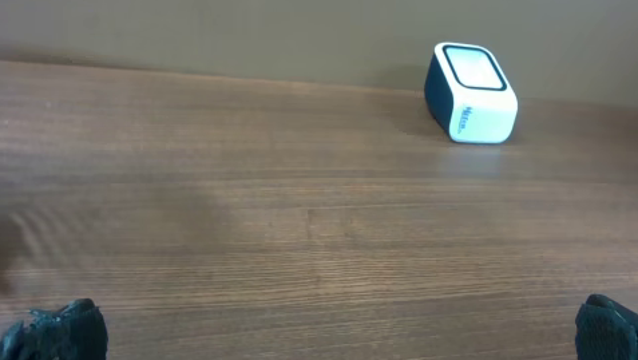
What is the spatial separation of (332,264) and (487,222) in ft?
0.53

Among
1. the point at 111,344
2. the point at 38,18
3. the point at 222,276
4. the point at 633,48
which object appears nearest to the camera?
the point at 111,344

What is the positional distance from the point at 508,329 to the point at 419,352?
73 mm

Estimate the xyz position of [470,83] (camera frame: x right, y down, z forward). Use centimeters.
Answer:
(18.2, -11.6, 50.7)

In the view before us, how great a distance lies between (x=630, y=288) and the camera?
1.135 feet

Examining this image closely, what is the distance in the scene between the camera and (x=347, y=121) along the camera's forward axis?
528 mm

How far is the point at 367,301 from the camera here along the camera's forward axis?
1.009 ft

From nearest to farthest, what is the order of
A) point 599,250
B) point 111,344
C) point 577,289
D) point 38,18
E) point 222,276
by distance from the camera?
point 111,344, point 222,276, point 577,289, point 599,250, point 38,18

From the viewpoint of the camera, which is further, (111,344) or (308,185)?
(308,185)

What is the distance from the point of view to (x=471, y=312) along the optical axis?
12.14 inches

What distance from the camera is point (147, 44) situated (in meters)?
0.56

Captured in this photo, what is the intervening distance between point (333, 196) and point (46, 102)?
32.7cm

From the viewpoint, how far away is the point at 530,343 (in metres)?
0.29

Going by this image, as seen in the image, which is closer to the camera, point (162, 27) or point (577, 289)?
point (577, 289)

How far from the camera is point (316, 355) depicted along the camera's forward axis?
269mm

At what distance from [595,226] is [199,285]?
375 mm

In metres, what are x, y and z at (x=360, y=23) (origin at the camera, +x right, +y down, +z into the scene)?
(0.057, -0.211, 0.577)

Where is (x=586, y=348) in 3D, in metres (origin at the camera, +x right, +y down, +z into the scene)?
(0.055, 0.035, 0.086)

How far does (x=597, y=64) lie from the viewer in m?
0.65

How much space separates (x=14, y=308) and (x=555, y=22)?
698 millimetres

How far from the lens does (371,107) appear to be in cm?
56.9

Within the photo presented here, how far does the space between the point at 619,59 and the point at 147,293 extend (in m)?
0.74
